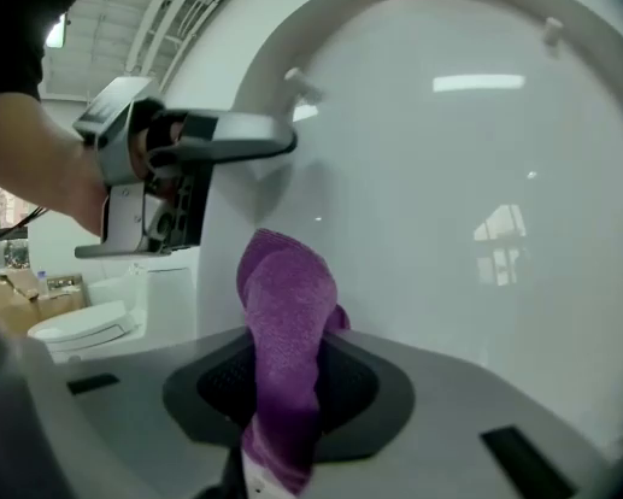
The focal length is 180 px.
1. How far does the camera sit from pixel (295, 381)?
Approx. 8.0 centimetres
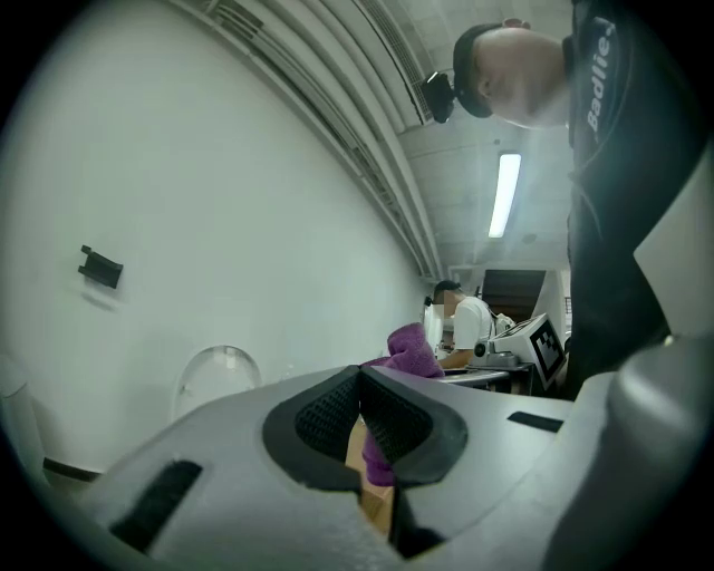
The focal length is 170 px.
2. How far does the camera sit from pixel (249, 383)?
Approx. 55.6 centimetres
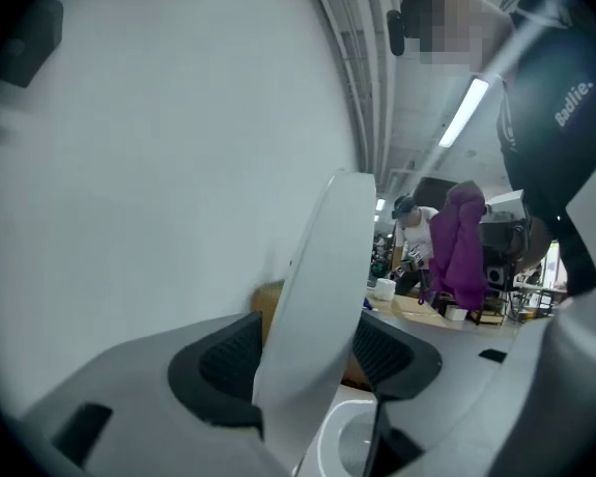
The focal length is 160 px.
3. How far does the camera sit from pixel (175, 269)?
Approx. 32.1 centimetres
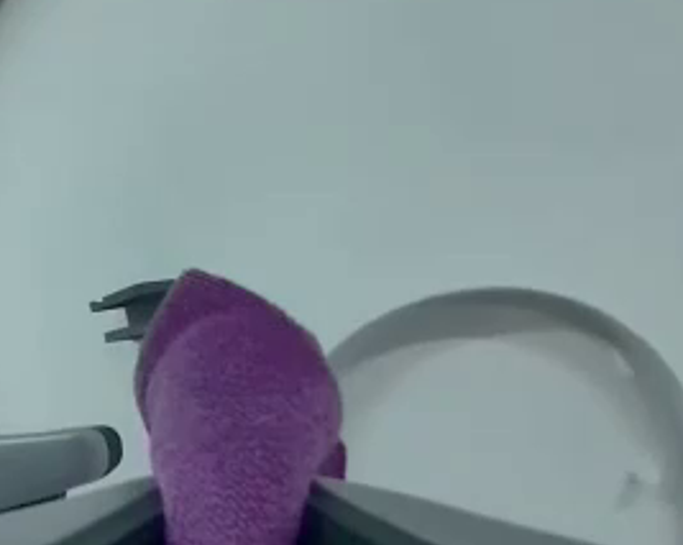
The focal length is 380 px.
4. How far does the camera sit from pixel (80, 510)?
Approx. 6.3 centimetres
